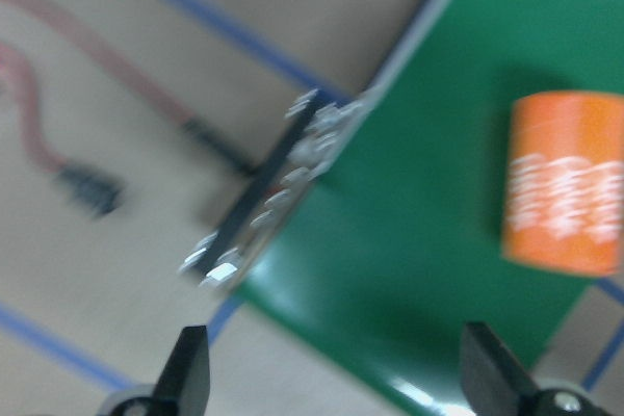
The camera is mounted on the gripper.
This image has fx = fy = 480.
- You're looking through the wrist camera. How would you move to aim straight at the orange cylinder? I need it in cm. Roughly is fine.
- Go 13 cm right and 3 cm up.
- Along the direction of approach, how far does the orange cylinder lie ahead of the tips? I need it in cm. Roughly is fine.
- About 10 cm, forward only.
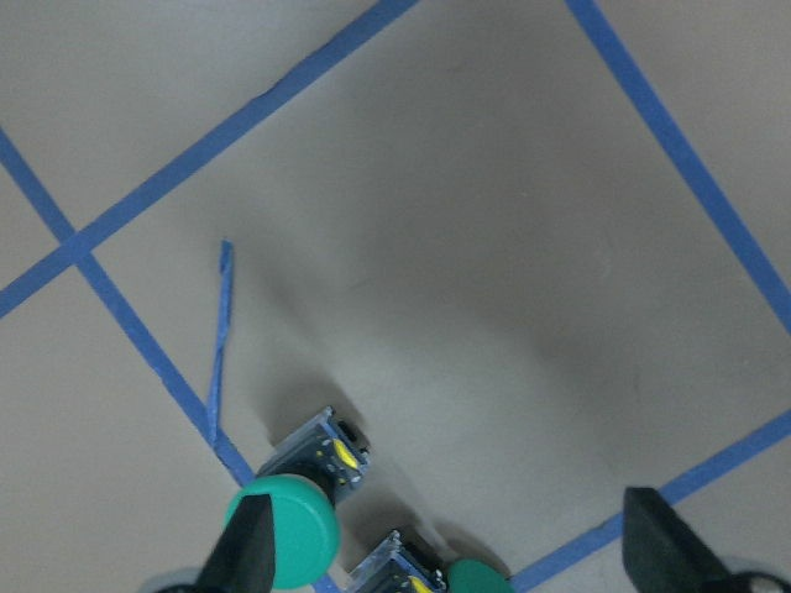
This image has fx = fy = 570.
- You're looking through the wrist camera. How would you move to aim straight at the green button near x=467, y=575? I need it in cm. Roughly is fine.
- Go 2 cm right and 7 cm down.
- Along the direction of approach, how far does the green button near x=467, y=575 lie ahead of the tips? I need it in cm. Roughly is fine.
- About 8 cm, forward only.
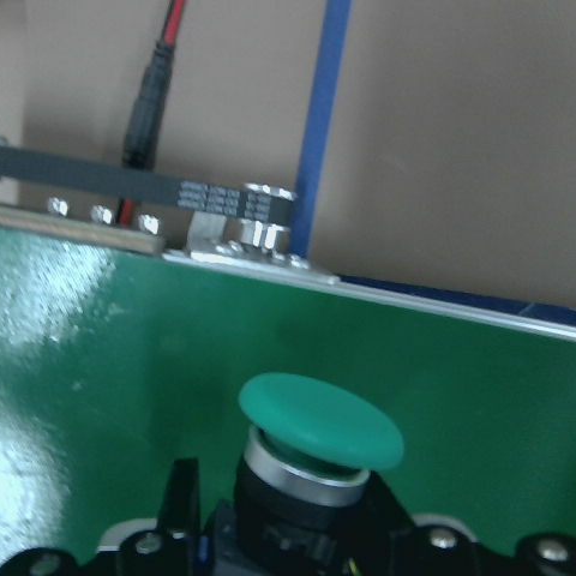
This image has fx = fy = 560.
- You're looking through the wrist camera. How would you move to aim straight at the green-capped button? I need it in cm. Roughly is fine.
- Go 1 cm right and 3 cm up.
